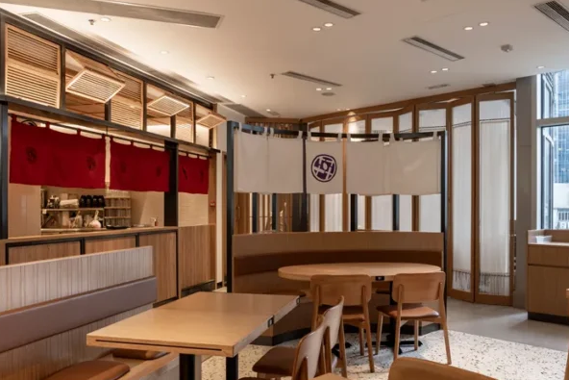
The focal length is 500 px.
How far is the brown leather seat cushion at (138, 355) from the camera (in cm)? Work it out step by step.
Endpoints: (110, 350), (167, 354)
Actual span ≈ 36.2 cm
Span in pixels = √((167 − 110)² + (354 − 350)²) = 57 px
Distance from the camera = focal length × actual span / span in pixels = 500 × 36.2 / 57 = 317.5 cm
